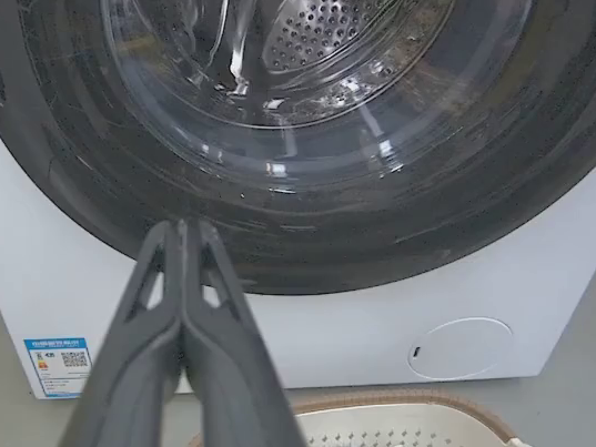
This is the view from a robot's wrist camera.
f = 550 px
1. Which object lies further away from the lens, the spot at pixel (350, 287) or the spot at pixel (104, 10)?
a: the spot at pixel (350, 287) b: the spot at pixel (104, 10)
a
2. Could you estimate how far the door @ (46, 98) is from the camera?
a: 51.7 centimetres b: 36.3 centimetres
b
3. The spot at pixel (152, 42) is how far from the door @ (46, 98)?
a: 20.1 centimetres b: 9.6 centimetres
b
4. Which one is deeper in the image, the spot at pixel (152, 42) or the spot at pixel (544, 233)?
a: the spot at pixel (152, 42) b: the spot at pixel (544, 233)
b
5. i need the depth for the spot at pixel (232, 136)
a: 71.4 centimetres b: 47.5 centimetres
b
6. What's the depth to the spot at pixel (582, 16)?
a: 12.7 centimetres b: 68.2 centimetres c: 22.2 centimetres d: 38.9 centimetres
d
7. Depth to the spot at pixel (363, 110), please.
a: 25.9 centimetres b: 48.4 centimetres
b
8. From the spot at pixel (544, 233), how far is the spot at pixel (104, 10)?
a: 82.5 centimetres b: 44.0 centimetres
b
